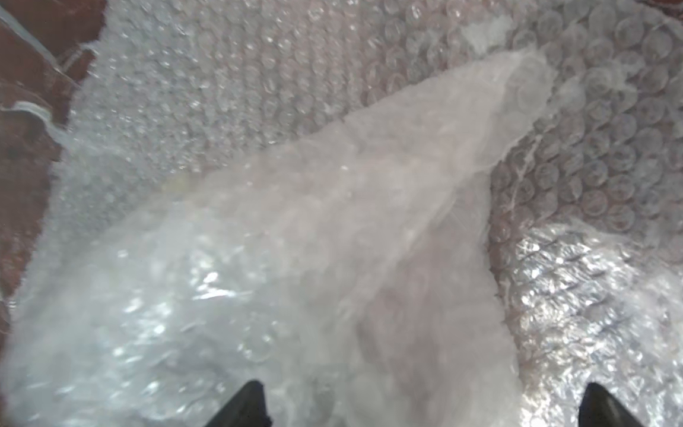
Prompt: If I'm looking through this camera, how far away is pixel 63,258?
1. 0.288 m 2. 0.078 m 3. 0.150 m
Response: 1

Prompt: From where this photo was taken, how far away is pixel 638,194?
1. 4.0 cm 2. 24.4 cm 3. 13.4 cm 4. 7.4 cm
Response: 3

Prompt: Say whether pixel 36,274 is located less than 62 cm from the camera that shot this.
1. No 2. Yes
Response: 2

